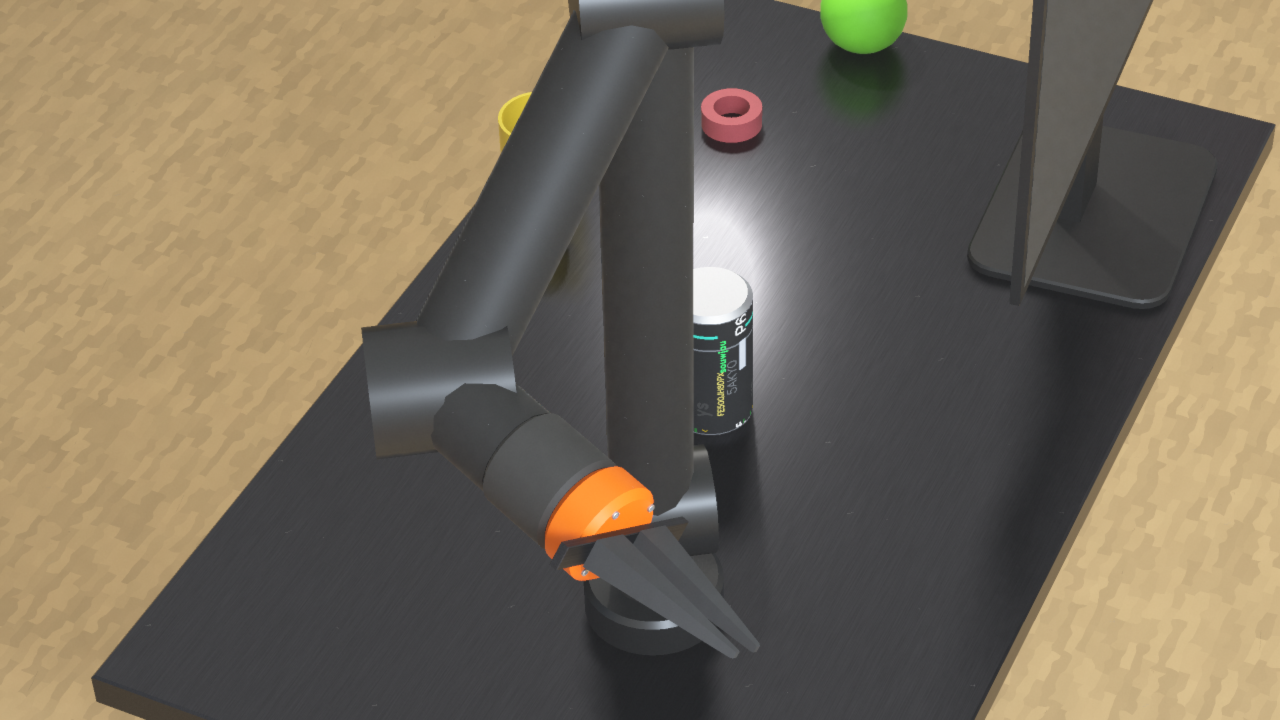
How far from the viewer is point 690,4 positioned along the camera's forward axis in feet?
5.488

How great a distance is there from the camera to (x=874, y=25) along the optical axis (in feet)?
8.437

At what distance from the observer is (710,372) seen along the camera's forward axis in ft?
7.220

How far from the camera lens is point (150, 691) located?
2.067m

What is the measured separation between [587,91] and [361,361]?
0.698 metres

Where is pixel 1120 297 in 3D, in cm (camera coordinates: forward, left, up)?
(234.5, -38.9, 5.1)

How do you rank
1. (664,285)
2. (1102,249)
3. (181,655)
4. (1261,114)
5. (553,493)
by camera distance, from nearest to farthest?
1. (553,493)
2. (664,285)
3. (181,655)
4. (1102,249)
5. (1261,114)

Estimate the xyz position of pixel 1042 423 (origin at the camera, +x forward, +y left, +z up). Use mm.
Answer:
(2250, -313, -49)

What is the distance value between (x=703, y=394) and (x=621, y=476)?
59.8 cm

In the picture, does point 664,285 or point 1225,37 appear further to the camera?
point 1225,37

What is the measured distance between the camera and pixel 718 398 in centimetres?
221.9

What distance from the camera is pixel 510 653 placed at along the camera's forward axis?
208.5 cm

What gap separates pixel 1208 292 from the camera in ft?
11.279

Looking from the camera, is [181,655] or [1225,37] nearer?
[181,655]

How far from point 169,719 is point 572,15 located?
0.661m

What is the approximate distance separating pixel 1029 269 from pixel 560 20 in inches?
70.99

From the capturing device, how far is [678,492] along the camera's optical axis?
2.001 metres

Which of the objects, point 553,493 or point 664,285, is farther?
point 664,285

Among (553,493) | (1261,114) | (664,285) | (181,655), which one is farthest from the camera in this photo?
(1261,114)

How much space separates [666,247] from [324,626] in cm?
46.1

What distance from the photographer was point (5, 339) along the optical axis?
343.0 cm

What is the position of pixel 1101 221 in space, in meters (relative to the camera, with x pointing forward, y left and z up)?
(2.417, -0.385, 0.116)

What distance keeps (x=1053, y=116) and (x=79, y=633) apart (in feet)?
4.562
